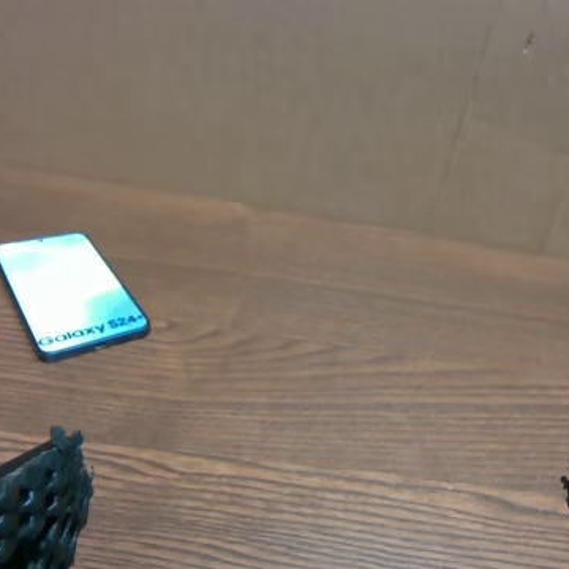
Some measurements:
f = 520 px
**Distance, please: fingertips to the phone. In centimetres, please. Tell me briefly.**
About 32.8 cm.

